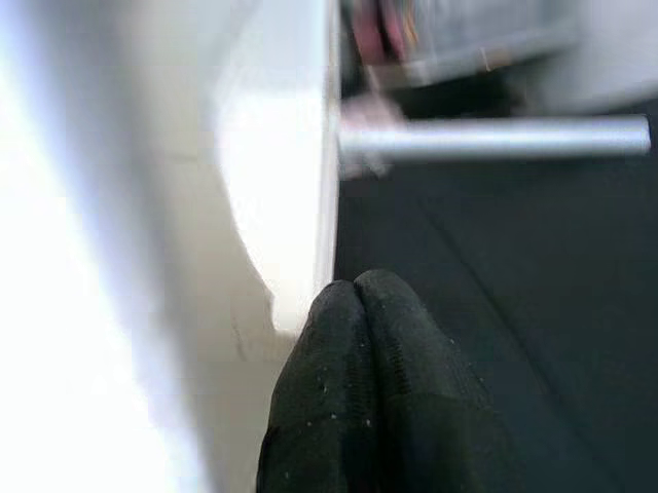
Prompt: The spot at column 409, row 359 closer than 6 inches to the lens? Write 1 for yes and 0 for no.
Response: 1

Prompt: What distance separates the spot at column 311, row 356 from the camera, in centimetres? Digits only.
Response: 6.7

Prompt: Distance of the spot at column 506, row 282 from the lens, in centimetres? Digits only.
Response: 43.8

